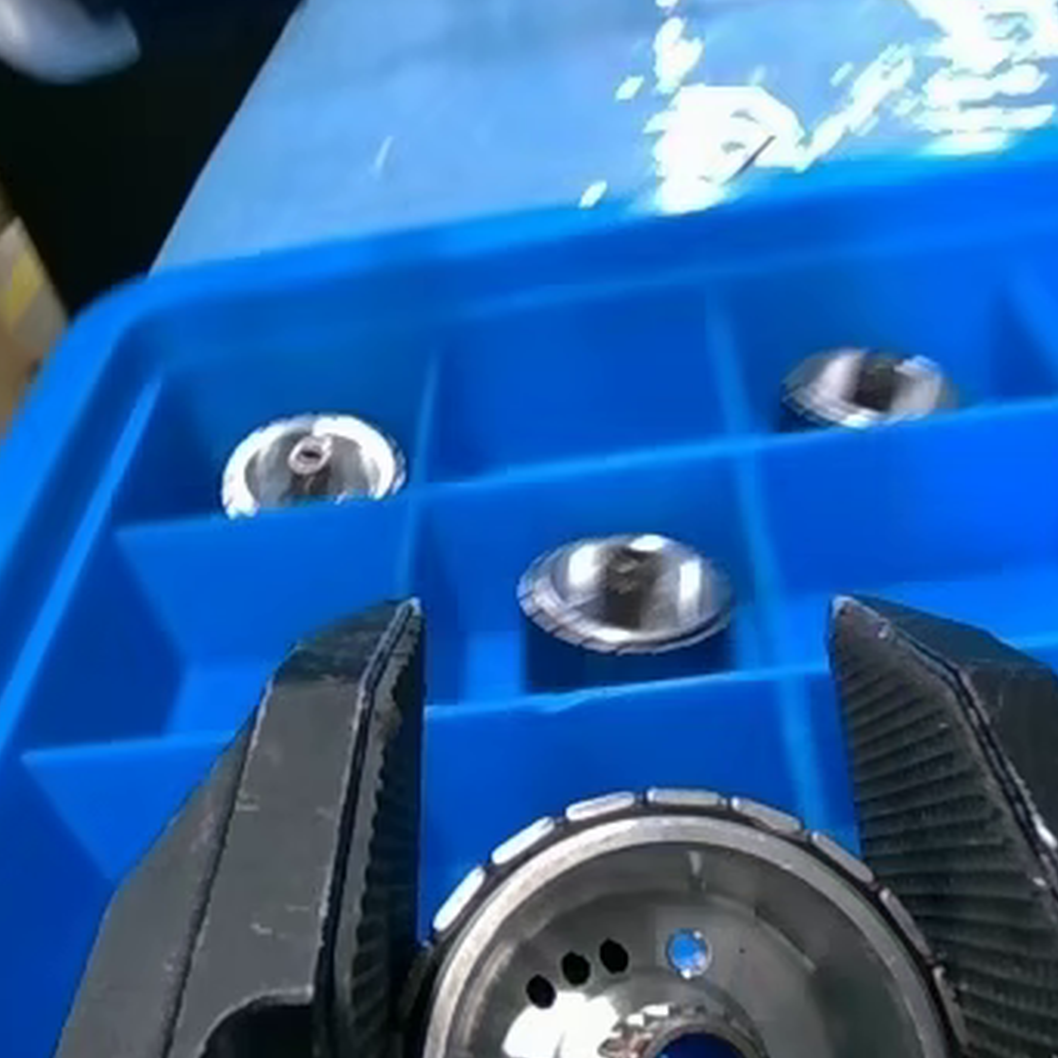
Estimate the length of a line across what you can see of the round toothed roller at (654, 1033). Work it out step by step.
Actual span ~ 3.3 cm
Opposite edges: (409, 1033), (957, 1033)
Span in the image = 957 - 409 = 548 px
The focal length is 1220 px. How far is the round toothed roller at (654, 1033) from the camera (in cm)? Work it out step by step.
Depth = focal length * actual span / span in the image = 1220 * 3.3 / 548 = 7.3 cm
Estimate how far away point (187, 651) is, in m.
0.21
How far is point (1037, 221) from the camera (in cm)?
20.3
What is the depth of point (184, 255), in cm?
37.5
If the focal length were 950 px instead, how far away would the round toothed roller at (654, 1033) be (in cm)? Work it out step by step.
Depth = focal length * actual span / span in the image = 950 * 3.3 / 548 = 5.7 cm
